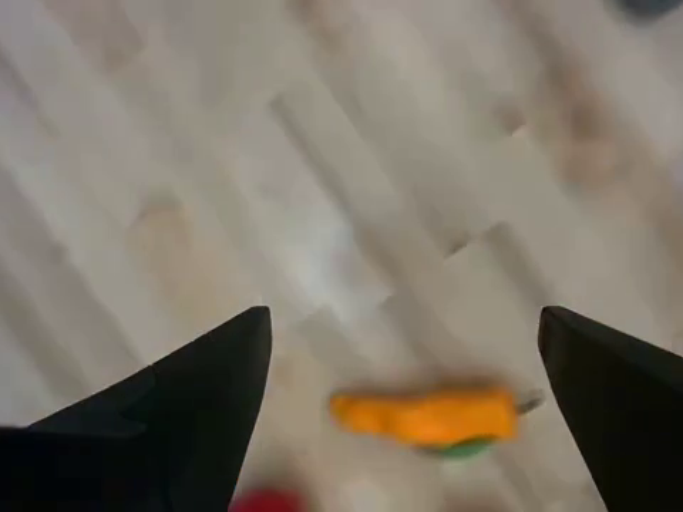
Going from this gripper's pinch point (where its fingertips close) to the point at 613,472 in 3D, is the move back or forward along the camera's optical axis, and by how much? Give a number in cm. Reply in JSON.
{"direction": "back", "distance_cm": 3.0}

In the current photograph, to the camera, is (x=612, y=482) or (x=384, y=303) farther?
(x=384, y=303)

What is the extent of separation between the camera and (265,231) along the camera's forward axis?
0.324m

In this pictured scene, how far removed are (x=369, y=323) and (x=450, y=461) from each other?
11.2cm

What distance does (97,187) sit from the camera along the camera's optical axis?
33.8 cm

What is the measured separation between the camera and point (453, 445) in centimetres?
30.1

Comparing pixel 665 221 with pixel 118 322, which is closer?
pixel 665 221

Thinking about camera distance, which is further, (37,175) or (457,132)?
(37,175)

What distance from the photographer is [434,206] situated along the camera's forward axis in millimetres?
307

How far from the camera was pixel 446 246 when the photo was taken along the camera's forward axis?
0.308 meters

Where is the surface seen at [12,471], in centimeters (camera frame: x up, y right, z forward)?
(-1.8, -2.7, 4.1)

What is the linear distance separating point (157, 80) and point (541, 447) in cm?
36.4

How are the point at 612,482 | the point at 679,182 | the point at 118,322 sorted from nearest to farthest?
the point at 612,482 < the point at 679,182 < the point at 118,322

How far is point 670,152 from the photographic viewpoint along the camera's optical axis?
0.284 m

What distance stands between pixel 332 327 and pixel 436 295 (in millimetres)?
75

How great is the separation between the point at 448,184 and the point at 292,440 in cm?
20.9

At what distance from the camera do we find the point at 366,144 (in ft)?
1.017

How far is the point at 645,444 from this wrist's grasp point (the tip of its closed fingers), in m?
0.050

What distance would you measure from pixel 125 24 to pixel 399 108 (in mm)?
197

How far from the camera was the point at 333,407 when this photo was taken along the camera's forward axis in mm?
316

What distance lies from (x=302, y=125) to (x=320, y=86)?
29mm

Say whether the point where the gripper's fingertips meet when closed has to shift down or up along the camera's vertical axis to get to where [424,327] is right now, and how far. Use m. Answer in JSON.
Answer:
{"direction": "down", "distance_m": 0.031}

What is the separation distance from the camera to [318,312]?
32.3 centimetres

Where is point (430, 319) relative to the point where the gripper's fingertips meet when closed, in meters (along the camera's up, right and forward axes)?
(-0.025, 0.042, 0.205)

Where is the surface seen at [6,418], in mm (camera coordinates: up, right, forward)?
(-121, -247, 360)

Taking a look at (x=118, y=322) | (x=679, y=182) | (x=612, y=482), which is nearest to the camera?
(x=612, y=482)

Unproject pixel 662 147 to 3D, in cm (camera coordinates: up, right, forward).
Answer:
(7.0, 20.8, 28.4)
